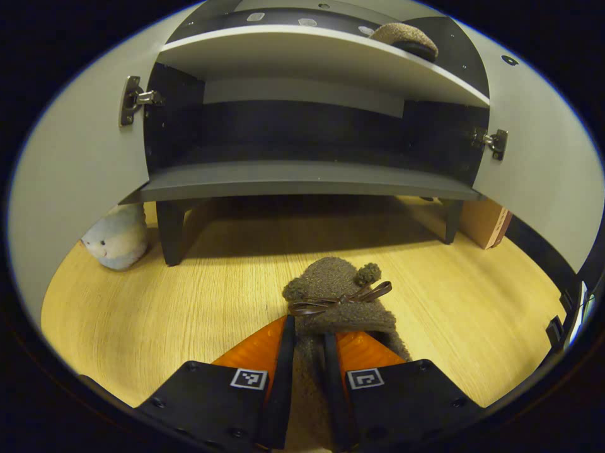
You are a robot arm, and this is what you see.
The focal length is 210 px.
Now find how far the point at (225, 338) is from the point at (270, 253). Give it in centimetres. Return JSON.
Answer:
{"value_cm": 15}
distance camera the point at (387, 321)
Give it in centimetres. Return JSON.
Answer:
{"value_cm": 12}
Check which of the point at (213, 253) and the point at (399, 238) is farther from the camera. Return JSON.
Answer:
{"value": "point at (399, 238)"}
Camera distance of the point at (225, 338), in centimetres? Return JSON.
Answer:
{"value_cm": 17}
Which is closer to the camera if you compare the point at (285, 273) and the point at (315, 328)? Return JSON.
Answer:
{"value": "point at (315, 328)"}
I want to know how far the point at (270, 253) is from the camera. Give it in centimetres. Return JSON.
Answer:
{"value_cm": 28}
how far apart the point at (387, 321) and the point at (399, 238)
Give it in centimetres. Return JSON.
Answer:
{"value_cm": 24}
